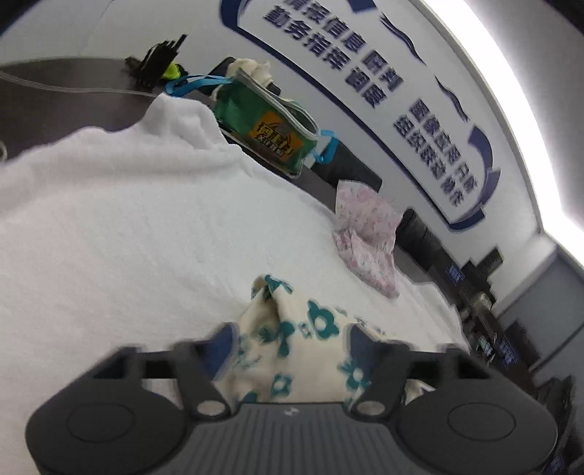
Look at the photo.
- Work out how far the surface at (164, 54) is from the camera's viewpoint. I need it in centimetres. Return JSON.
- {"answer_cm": 44.7}
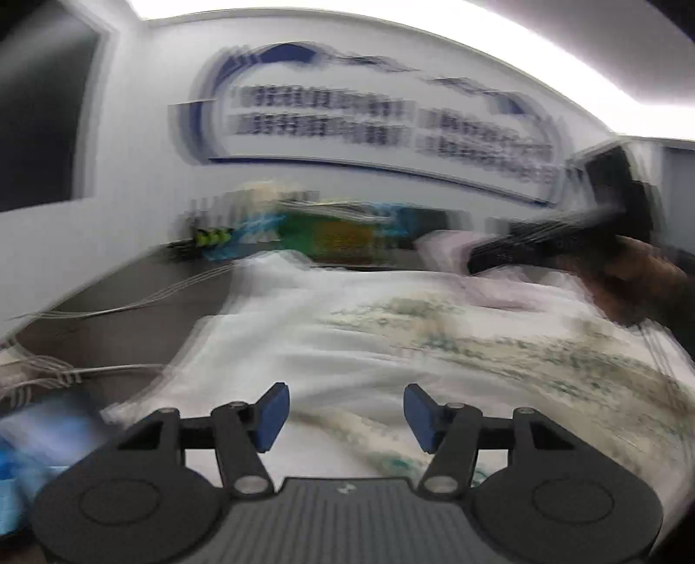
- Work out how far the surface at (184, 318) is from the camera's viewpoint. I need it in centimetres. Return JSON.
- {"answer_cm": 41.2}
